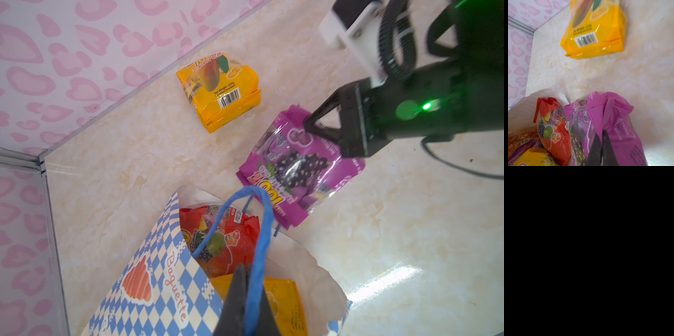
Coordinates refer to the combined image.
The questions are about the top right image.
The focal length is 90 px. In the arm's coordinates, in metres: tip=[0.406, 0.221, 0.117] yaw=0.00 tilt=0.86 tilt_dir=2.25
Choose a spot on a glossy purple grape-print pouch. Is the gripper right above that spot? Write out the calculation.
Glossy purple grape-print pouch: pixel (612, 112)
Going straight down, the gripper lands at: (633, 118)
Offset right in the image ≈ 0.010 m, ignoring height (the point only appears left of the landing spot because of the viewpoint)
Offset up in the image ≈ 0.022 m
Image right, in the arm's axes = (cos(yaw), sin(yaw)) = (cos(0.00), sin(0.00)) = (1.000, 0.000)
Image up, in the arm's axes = (-sin(yaw), cos(yaw)) = (0.000, 1.000)
Move = offset right × image right + offset up × image up = 0.010 × (1.000, 0.000) + 0.022 × (0.000, 1.000) = (0.010, 0.022) m
Goal = tip + move = (0.406, 0.221) + (0.010, 0.022) = (0.416, 0.243) m
Distance to move = √(0.010² + 0.022²) = 0.024 m
Lined up (within 0.02 m)? 0.024 ≥ 0.02, so no
